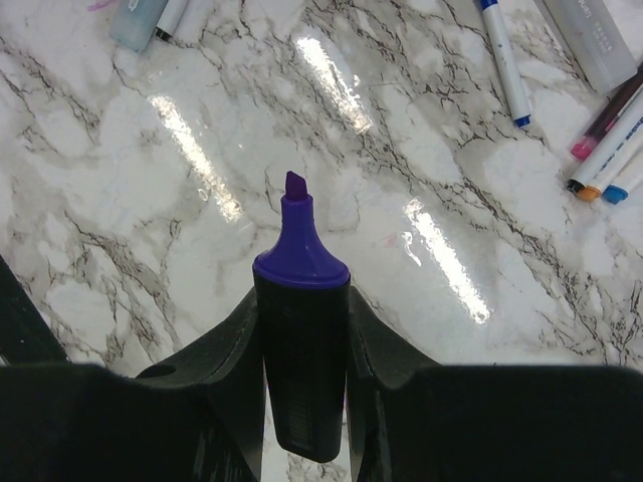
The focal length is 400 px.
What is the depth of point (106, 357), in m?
0.283
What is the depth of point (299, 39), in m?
0.245
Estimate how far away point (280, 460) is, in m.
0.280
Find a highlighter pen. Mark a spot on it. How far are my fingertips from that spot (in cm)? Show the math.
Where the fingertips would meet: pixel (308, 295), depth ≈ 14.9 cm
Highlighter pen: pixel (302, 283), depth ≈ 10.8 cm
Ahead = object depth − fingertip depth = 10.8 − 14.9 = -4.1 cm
Right of the fingertips ≈ 0.0 cm
Down from the fingertips ≈ -0.9 cm
Distance = √(ahead² + right² + down²) = √((-4.1)² + 0.0² + (-0.9)²) = 4.2 cm
